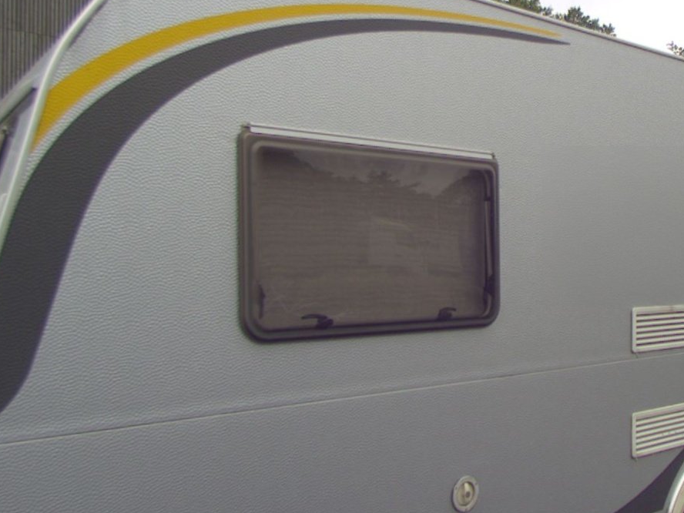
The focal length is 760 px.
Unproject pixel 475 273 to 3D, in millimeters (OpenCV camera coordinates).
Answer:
(476, 55, 2708)

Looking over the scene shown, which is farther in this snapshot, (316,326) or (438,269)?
(438,269)

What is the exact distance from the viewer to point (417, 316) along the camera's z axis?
2.50m

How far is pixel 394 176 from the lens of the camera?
2436mm

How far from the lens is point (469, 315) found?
2648 mm

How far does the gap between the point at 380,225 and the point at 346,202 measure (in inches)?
6.6

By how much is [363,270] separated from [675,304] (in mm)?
1619

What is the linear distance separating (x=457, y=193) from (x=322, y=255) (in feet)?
1.89

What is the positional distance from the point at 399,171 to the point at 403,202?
0.10 metres

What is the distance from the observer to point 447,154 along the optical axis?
2.56m

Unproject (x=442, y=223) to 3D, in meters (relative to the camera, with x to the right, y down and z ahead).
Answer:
(0.33, -0.10, 2.52)

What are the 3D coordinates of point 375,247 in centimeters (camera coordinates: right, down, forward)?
(11, -3, 238)

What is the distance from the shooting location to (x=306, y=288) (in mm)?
2269

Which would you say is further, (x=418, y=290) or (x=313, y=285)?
(x=418, y=290)

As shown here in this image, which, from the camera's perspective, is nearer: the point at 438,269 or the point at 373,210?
the point at 373,210

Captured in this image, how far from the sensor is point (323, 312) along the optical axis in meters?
2.31

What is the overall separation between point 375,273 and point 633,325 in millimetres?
1286

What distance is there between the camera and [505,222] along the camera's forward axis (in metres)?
2.83

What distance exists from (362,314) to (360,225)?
27 cm

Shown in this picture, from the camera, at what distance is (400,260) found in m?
2.48

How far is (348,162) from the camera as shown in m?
2.38
